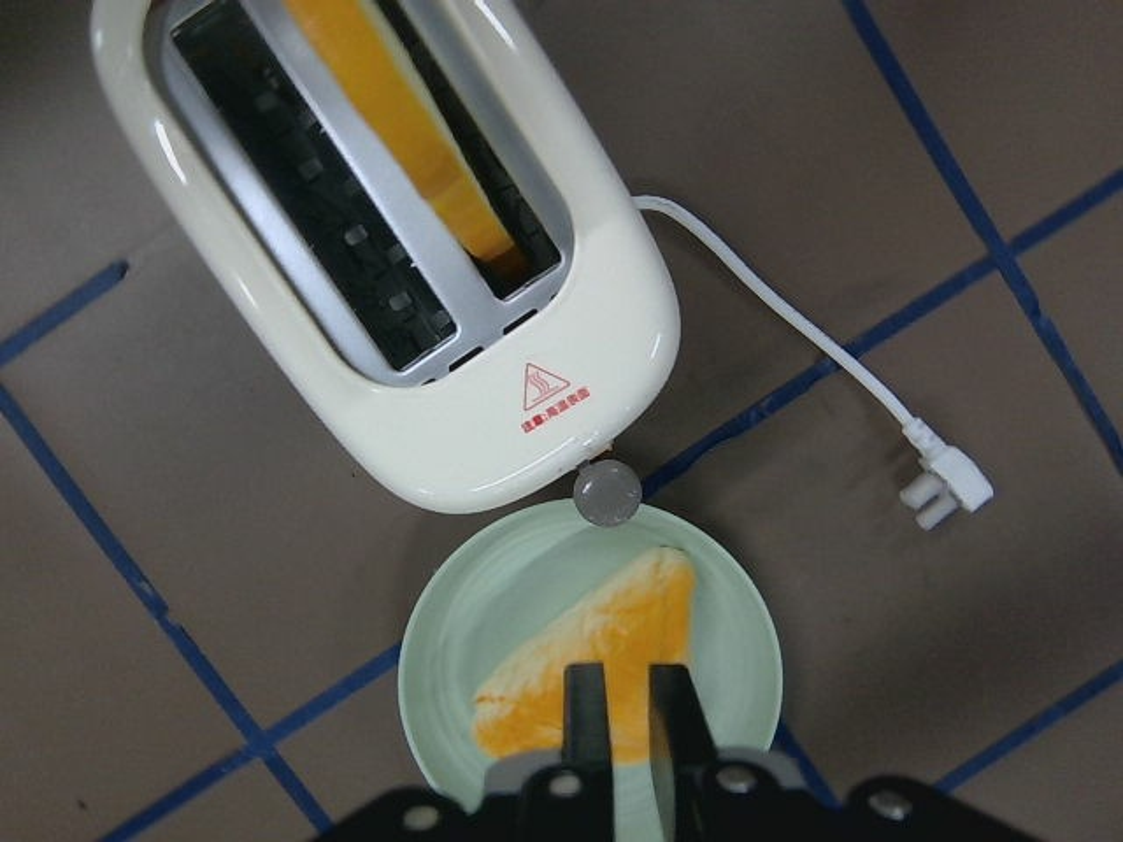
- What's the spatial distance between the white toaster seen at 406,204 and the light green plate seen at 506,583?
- 22.5 cm
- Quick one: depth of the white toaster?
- 26.7 cm
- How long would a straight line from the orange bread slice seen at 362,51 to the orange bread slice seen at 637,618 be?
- 28.7 cm
